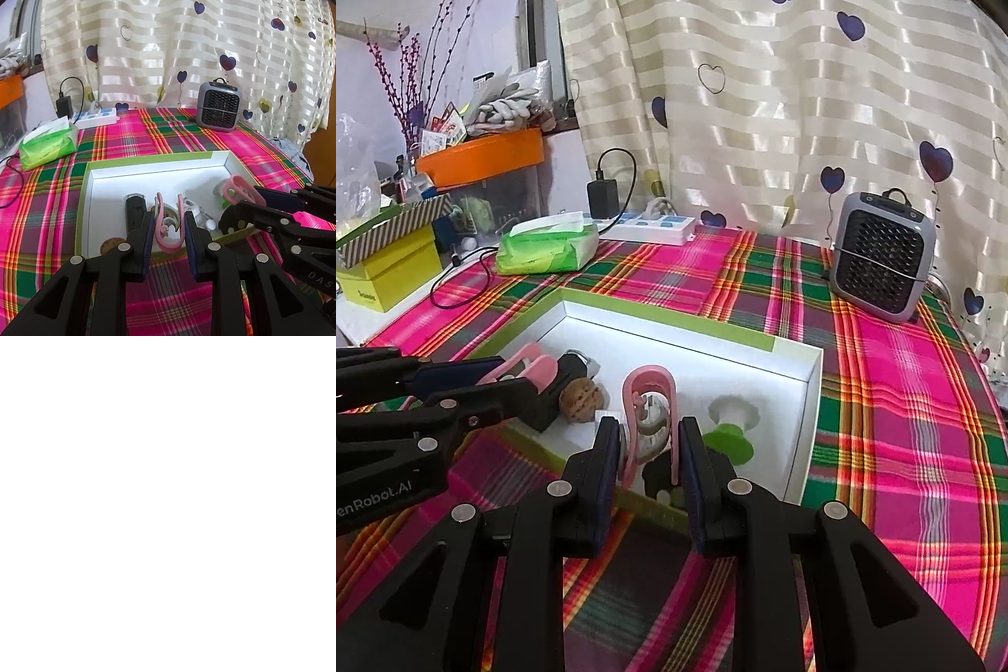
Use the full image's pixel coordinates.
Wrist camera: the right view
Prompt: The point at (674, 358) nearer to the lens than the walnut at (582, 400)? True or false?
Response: False

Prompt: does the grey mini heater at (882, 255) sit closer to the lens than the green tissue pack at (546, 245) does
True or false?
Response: True

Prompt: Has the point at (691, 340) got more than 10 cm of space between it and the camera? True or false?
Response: True

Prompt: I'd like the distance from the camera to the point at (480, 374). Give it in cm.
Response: 14.1 cm

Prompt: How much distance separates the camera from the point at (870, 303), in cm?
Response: 31.2 cm

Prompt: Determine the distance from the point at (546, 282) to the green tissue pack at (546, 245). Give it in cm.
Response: 5.3 cm

